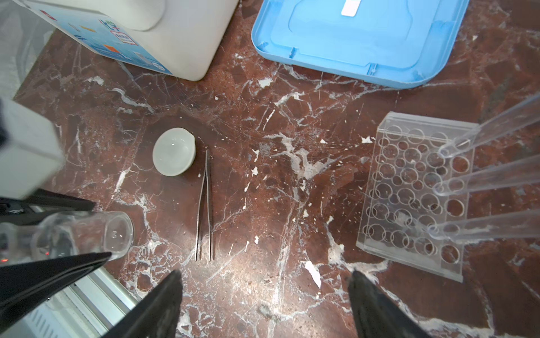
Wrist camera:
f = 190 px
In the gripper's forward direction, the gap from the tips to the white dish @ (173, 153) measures 195mm.
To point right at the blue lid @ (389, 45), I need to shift 163mm to the right and 112mm up.
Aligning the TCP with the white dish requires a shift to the left.
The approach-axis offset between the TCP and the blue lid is 217mm.
